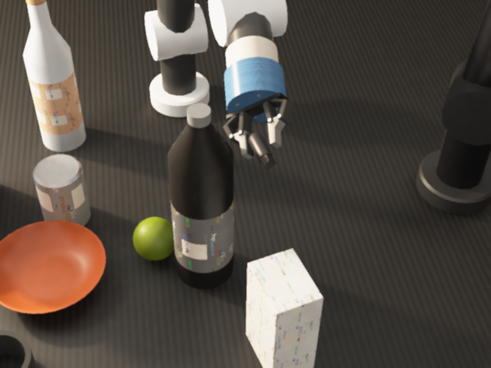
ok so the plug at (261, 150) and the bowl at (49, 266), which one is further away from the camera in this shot bowl
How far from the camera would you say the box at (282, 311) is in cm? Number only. 92.8
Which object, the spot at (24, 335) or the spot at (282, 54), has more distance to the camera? spot at (282, 54)
